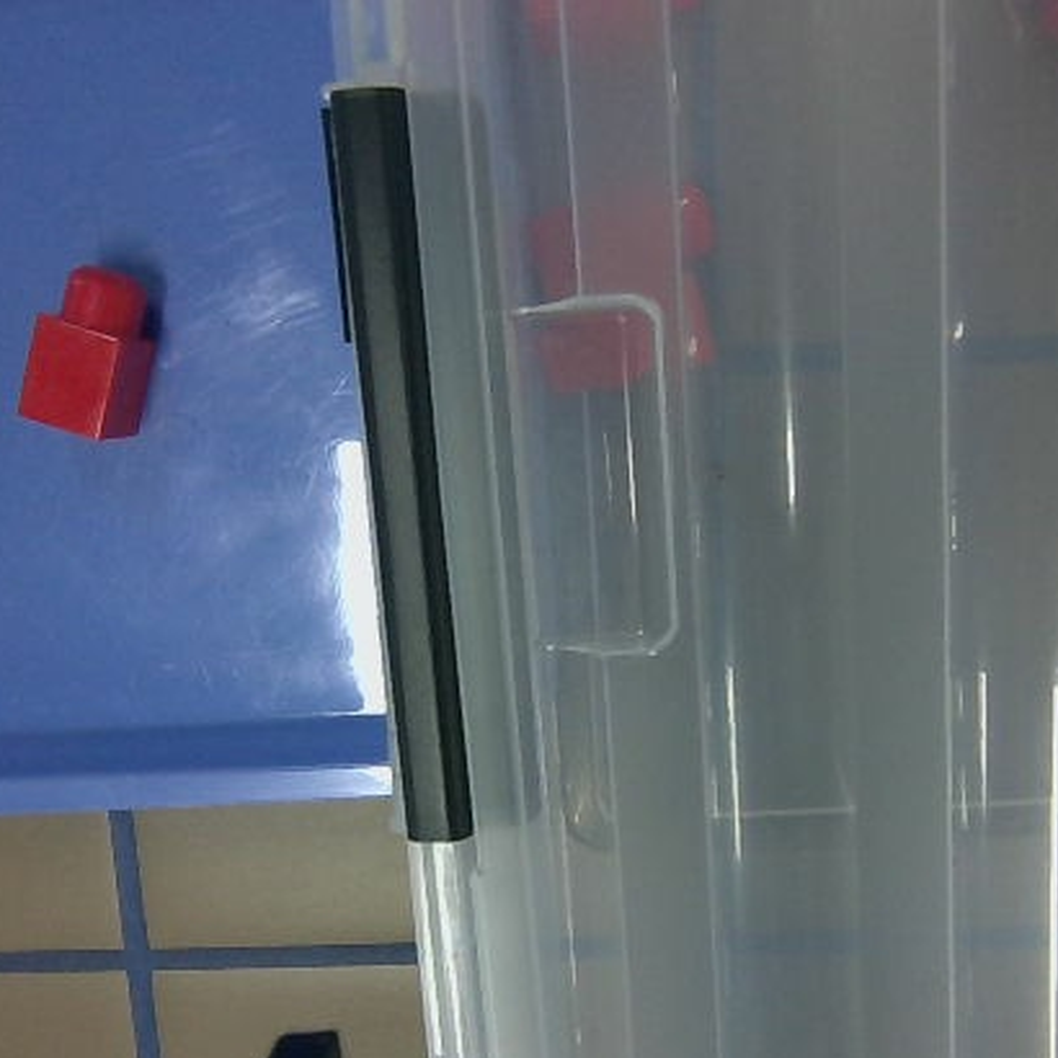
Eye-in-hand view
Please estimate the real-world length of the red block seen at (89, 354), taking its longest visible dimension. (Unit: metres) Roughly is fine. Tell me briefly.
About 0.06 m.
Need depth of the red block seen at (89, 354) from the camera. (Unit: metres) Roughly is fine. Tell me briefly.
0.40 m, roughly.
